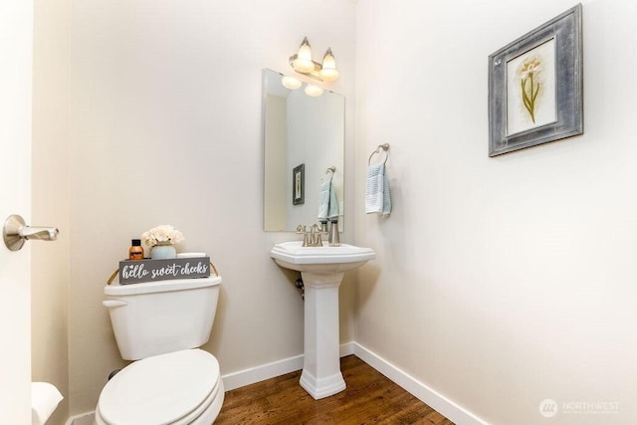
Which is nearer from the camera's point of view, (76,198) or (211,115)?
(76,198)

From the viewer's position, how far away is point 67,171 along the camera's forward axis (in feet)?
4.13

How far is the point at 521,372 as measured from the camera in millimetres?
1126

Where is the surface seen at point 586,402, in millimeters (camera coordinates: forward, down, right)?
(955, 653, 921)

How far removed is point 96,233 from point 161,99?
0.75m

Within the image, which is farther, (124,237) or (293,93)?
(293,93)

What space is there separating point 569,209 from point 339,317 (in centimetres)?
149

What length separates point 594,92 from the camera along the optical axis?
944 millimetres

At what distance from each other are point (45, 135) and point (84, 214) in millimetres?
384

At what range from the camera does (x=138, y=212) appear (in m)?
1.40

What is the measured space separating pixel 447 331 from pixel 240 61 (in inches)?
75.1

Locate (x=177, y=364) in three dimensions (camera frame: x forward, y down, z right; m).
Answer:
(1.07, 0.58, -0.54)

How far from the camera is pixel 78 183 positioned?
1.29 m

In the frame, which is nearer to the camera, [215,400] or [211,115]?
[215,400]

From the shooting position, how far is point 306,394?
5.21ft

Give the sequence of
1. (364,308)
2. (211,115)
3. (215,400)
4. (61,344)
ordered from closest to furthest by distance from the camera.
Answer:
(215,400)
(61,344)
(211,115)
(364,308)

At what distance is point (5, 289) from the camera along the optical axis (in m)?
0.44

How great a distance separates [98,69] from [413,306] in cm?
204

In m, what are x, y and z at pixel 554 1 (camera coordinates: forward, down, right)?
(1.04, -0.79, 0.89)

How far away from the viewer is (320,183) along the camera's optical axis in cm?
195

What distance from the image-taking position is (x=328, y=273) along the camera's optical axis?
61.6 inches

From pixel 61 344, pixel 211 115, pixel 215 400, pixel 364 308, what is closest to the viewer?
pixel 215 400

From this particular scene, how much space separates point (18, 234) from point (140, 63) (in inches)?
52.0
